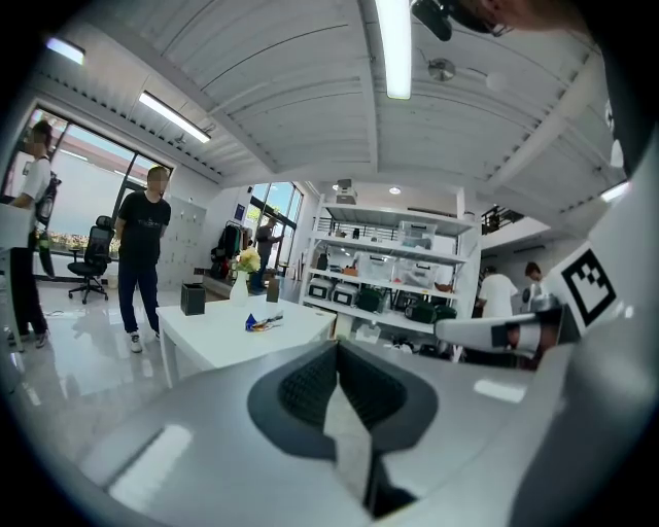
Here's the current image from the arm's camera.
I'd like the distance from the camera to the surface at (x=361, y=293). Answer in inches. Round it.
70in.
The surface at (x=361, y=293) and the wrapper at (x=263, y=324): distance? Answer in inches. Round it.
53in.
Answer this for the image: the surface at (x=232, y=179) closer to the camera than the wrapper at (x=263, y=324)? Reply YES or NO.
NO.
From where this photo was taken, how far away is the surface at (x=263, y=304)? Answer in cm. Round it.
91cm.
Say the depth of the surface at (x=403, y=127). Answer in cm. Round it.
144cm.
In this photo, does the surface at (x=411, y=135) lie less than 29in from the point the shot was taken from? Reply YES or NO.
NO.
